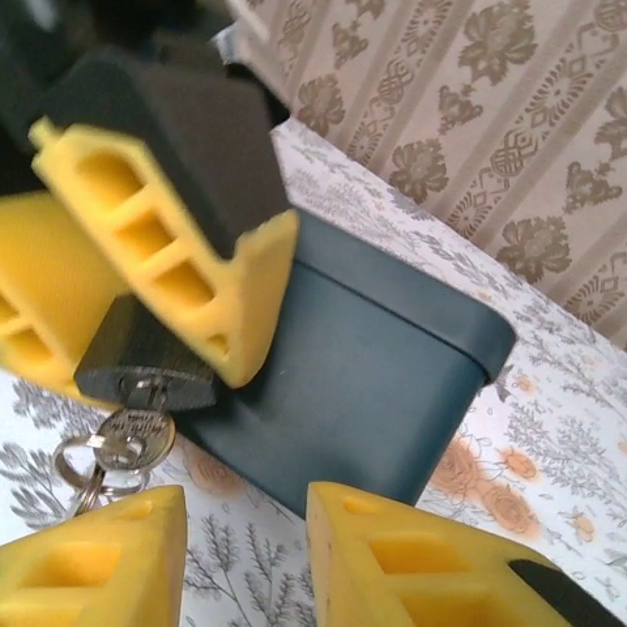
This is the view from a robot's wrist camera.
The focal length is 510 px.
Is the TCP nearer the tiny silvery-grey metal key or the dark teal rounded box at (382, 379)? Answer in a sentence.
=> Checking the tiny silvery-grey metal key against the dark teal rounded box, the one nearer my gripper is the tiny silvery-grey metal key.
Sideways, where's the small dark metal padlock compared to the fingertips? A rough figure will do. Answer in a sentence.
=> Seen from the wrist camera, the small dark metal padlock is offset from the fingertips by 3 centimetres left.
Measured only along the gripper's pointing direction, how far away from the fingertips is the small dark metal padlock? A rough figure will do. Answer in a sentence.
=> Projected onto the approach axis, the distance from the fingertips to the small dark metal padlock comes to 3 centimetres.
